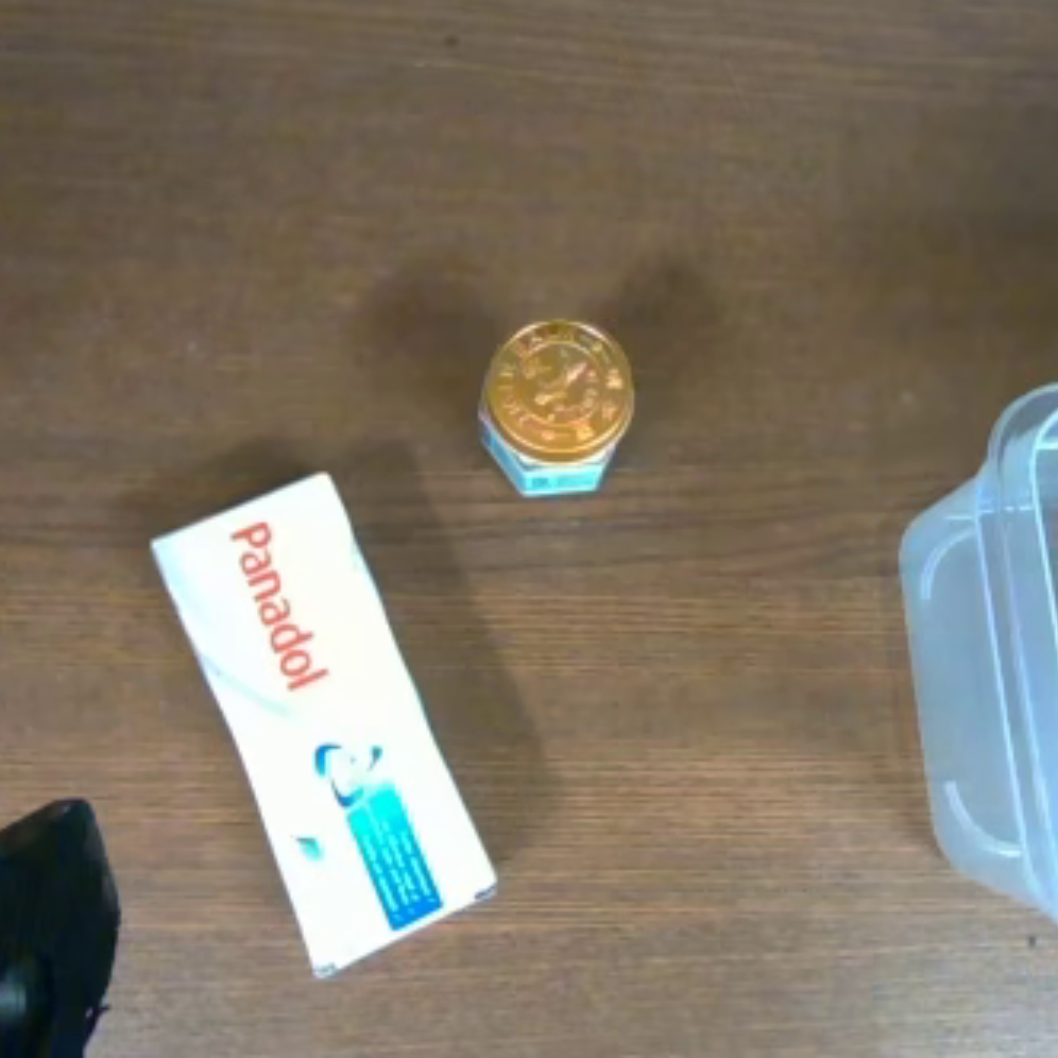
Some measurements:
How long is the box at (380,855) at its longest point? 120 millimeters, roughly.
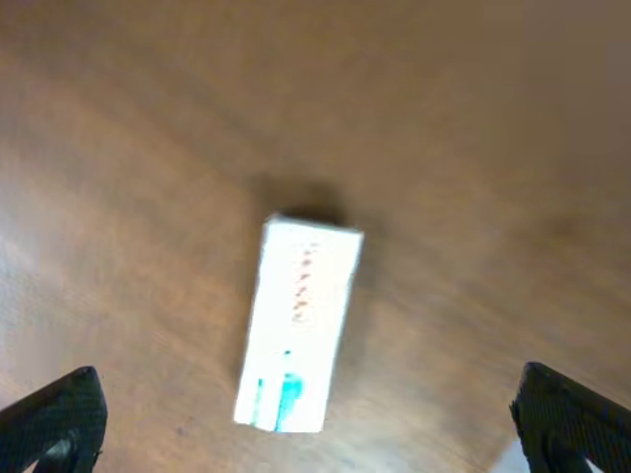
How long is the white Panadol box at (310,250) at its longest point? 121 millimeters, roughly.
